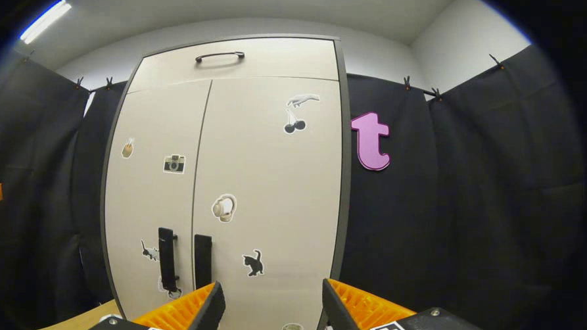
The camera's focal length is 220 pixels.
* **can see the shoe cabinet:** true
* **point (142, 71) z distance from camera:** 15.3 inches
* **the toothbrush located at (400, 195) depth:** toothbrush not visible
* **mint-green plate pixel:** not in view
